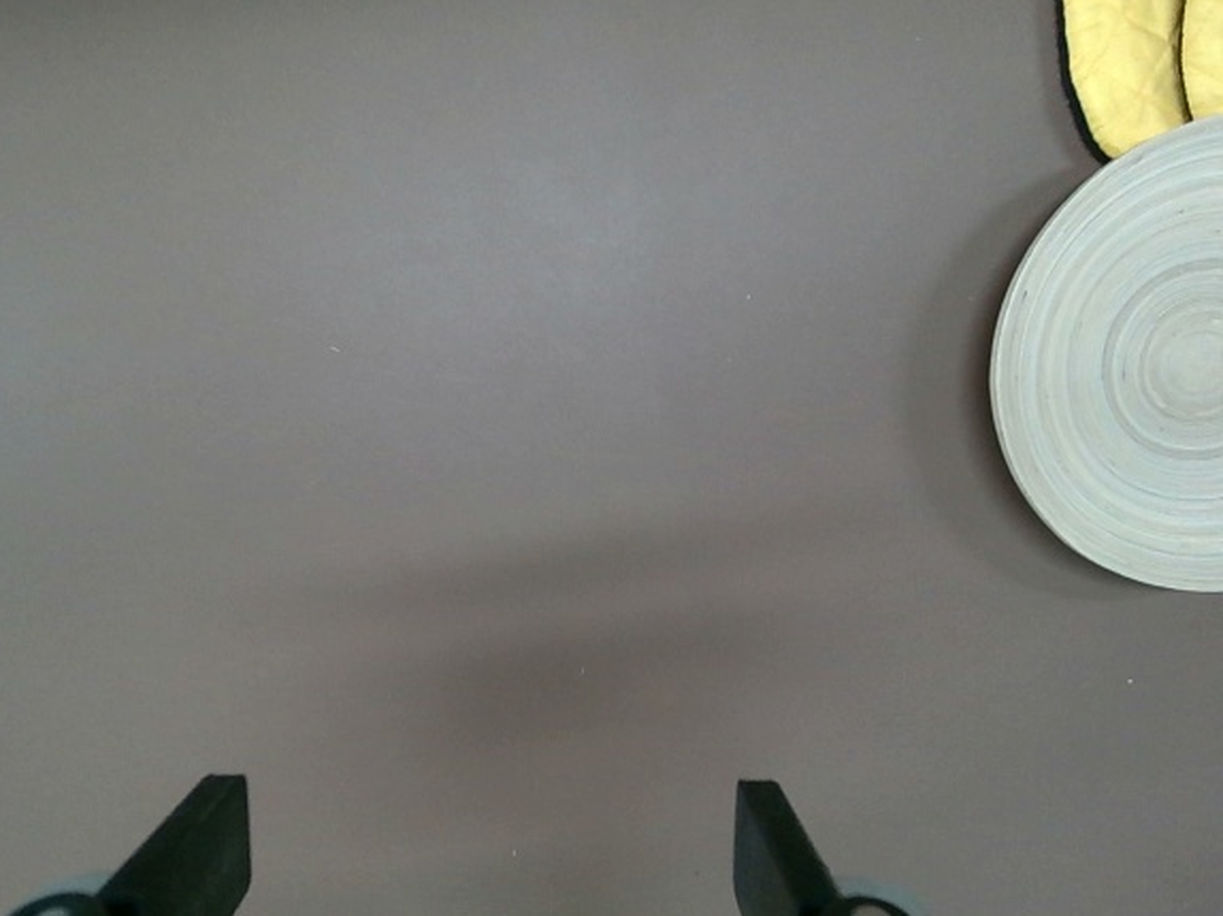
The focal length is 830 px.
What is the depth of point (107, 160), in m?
0.539
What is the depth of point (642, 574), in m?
0.569
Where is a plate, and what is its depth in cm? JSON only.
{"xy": [1106, 356], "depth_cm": 52.6}
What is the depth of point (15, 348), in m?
0.558
